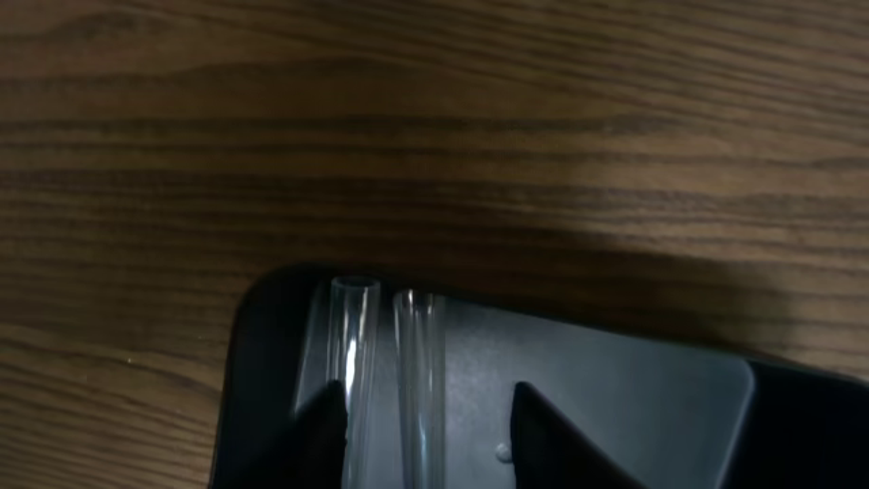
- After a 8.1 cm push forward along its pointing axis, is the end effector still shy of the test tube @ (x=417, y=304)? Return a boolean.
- false
